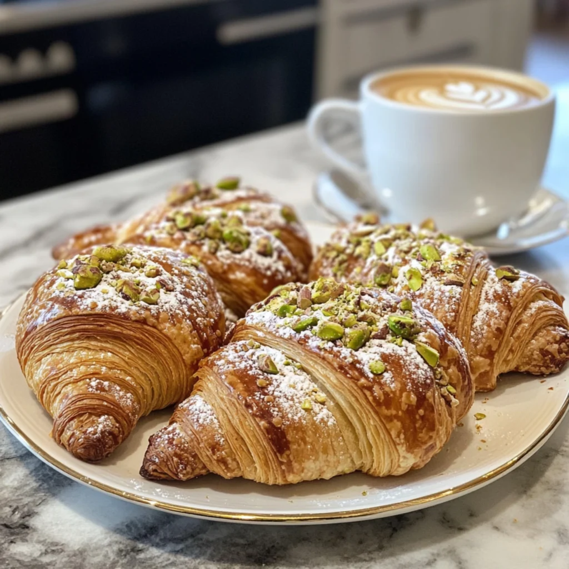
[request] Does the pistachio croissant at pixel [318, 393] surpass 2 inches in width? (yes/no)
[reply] yes
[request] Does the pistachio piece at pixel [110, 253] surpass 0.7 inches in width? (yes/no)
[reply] no
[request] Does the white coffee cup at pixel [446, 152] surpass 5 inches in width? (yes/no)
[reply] no
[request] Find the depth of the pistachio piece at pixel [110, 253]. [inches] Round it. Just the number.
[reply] 18
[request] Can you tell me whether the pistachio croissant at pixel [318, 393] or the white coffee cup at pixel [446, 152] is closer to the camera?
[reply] pistachio croissant
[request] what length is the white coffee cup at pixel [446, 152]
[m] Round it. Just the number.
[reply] 0.13
